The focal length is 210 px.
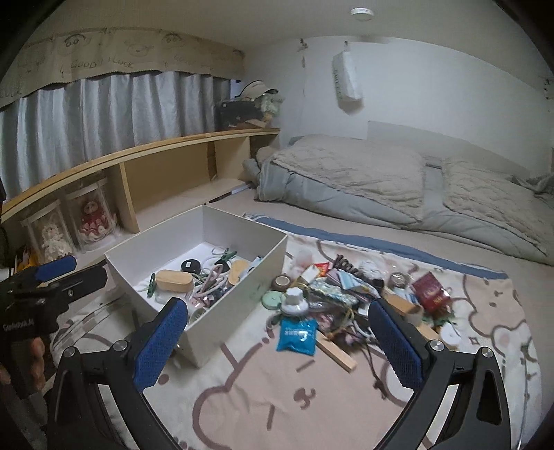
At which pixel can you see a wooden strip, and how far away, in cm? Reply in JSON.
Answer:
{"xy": [338, 353], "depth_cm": 30.0}

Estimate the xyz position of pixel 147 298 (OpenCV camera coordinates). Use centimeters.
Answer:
(-28.5, 13.0, 38.6)

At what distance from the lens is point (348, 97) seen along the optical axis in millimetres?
903

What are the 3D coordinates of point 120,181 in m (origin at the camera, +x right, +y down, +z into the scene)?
(-0.504, -0.180, 0.525)

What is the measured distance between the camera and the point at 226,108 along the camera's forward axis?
3.655 feet

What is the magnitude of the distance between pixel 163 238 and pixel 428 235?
89.5 cm

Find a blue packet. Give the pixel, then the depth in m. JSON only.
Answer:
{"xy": [297, 335], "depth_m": 0.331}

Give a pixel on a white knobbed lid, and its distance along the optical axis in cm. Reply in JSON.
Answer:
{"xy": [294, 302], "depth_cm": 36.0}

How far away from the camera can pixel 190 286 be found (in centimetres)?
40.6

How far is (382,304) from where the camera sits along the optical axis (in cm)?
9.5

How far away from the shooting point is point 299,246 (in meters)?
0.599

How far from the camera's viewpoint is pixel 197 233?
1.875ft

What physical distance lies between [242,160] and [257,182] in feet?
0.585

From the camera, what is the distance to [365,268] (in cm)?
45.9

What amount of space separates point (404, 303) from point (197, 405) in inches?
15.45

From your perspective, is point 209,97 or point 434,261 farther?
point 209,97

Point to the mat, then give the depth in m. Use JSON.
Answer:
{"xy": [294, 398], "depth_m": 0.240}

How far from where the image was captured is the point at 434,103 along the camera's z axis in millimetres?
756

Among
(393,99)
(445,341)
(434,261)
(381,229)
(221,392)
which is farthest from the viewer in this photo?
(393,99)

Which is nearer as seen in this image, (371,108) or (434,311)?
(434,311)

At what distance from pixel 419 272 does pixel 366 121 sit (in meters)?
0.945
